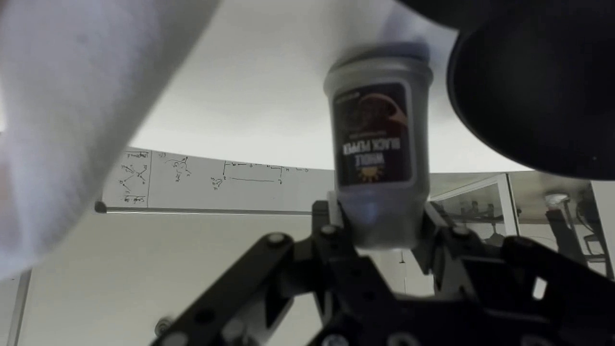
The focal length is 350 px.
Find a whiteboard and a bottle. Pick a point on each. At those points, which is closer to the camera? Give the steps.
Whiteboard: at (250, 194), depth ≈ 137.8 cm
Bottle: at (379, 144), depth ≈ 13.5 cm
Depths: 13.5 < 137.8
Answer: bottle
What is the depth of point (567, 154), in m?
0.14
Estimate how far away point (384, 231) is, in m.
0.14
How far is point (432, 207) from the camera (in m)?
0.15
